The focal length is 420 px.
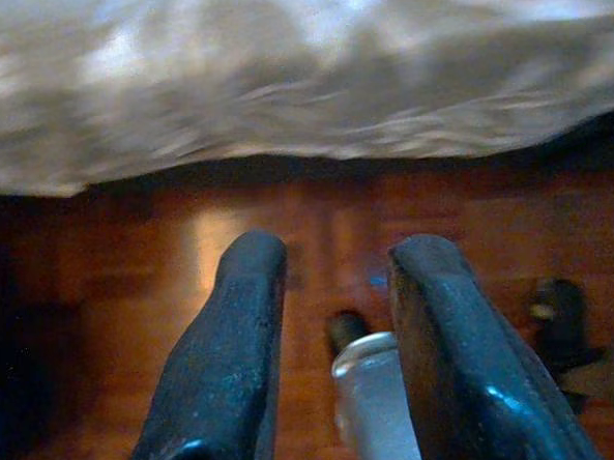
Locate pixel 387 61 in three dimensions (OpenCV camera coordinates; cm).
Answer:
(4.7, -9.9, 24.7)

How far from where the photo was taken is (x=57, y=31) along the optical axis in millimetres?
248

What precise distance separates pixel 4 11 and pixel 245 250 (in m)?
0.264

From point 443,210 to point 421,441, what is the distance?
640 millimetres

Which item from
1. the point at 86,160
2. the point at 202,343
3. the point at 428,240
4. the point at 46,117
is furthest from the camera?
the point at 86,160

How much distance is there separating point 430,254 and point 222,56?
0.208 m

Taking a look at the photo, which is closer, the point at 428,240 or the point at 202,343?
the point at 202,343

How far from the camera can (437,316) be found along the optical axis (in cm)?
6.9

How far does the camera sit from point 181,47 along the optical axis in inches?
9.72

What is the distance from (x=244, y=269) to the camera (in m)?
0.079

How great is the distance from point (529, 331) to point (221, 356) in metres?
0.711

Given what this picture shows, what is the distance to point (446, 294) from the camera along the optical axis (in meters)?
0.071

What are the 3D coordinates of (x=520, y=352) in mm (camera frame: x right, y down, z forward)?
(32, 18, 62)

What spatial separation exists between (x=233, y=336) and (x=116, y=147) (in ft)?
1.083

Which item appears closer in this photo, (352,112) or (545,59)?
(545,59)

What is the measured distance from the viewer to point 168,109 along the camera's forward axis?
289 mm

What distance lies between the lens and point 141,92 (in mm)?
269

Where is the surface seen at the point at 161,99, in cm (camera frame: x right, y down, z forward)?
(-9.6, -8.5, 27.6)

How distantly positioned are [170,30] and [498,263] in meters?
0.598

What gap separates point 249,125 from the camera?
32.1 cm

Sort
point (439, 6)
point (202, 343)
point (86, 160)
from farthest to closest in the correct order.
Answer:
point (86, 160)
point (439, 6)
point (202, 343)

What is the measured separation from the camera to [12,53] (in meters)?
0.258
